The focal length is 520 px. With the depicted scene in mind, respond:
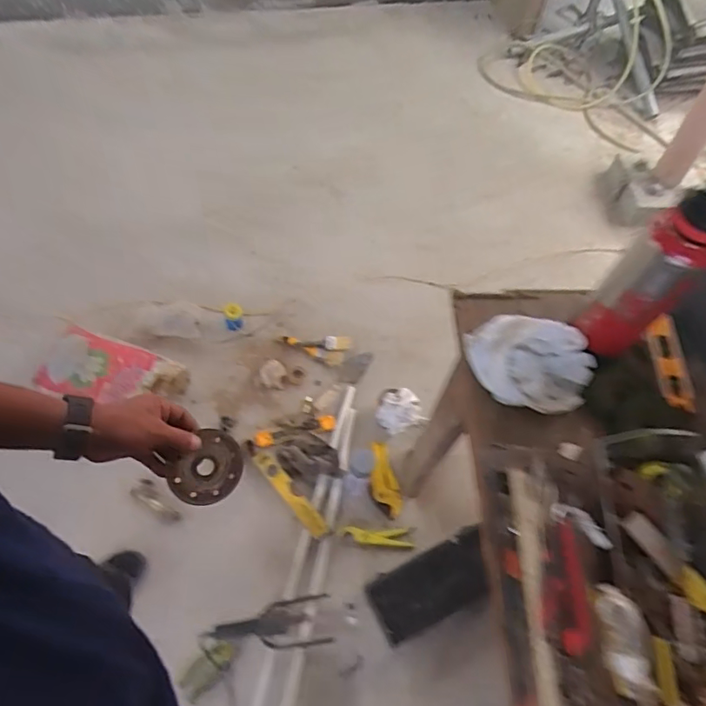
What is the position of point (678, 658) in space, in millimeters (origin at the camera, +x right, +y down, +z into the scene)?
(364, 342, 586)

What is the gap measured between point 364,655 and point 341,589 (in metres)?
0.161

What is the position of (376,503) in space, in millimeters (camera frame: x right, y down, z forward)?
(69, 435, 1514)

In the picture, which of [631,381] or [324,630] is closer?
[631,381]

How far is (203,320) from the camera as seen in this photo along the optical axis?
1.936 metres

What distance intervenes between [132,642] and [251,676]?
1.011 m

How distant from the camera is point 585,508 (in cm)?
62.3

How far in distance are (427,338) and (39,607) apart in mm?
1637

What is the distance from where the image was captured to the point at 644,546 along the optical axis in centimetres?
64.2

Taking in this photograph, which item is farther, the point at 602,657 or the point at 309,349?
the point at 309,349

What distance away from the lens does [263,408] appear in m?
1.742

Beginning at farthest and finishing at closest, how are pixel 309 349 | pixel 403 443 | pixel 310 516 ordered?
pixel 309 349 > pixel 403 443 > pixel 310 516

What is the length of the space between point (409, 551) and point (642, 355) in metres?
0.865

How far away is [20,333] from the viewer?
185.2cm

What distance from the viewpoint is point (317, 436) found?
5.338ft

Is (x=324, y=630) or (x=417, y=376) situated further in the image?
(x=417, y=376)

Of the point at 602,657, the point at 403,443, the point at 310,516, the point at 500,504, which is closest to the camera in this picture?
the point at 602,657

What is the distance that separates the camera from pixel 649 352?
0.806 m

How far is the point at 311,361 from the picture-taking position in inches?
70.92

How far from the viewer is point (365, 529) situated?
1490 mm

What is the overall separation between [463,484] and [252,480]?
61.3cm

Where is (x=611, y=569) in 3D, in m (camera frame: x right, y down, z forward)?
(0.287, 0.241, 0.582)

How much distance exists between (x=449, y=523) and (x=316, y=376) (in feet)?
2.087
